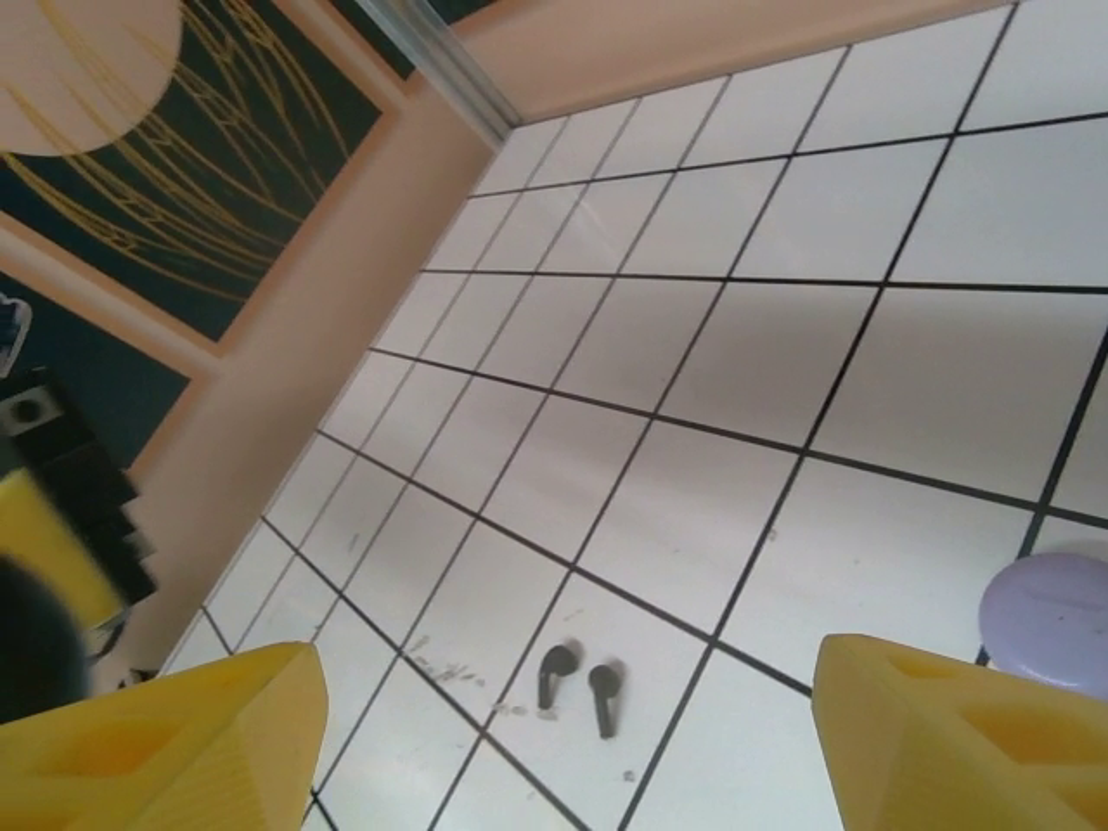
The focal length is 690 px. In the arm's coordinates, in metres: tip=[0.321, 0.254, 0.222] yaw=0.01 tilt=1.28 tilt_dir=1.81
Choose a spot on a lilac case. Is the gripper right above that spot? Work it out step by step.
Lilac case: pixel (1060, 624)
Going straight down, the gripper lands: below the picture
Error right in the picture ≈ 0.059 m
Error up in the picture ≈ 0.061 m
Picture right, in the arm's axes = (cos(yaw), sin(yaw)) = (cos(0.01), sin(0.01)) = (1.000, 0.010)
Picture up, in the arm's axes = (-sin(yaw), cos(yaw)) = (-0.010, 1.000)
Move = error right · picture right + error up · picture up = 0.059 · (1.000, 0.010) + 0.061 · (-0.010, 1.000) = (0.058, 0.062) m
Goal = tip + move = (0.321, 0.254) + (0.058, 0.062) = (0.379, 0.316) m
Distance to move = √(0.058² + 0.062²) = 0.085 m
Lined up (within 0.02 m)? 0.085 ≥ 0.02, so no
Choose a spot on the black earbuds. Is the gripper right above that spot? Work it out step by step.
Black earbuds: pixel (605, 682)
Going straight down, the gripper lands: below the picture
Error right in the picture ≈ -0.126 m
Error up in the picture ≈ 0.091 m
Picture right, in the arm's axes = (cos(yaw), sin(yaw)) = (cos(0.01), sin(0.01)) = (1.000, 0.010)
Picture up, in the arm's axes = (-sin(yaw), cos(yaw)) = (-0.010, 1.000)
Move = error right · picture right + error up · picture up = -0.126 · (1.000, 0.010) + 0.091 · (-0.010, 1.000) = (-0.127, 0.090) m
Goal = tip + move = (0.321, 0.254) + (-0.127, 0.090) = (0.194, 0.344) m
Distance to move = √((-0.127)² + 0.090²) = 0.156 m
Lined up (within 0.02 m)? 0.156 ≥ 0.02, so no
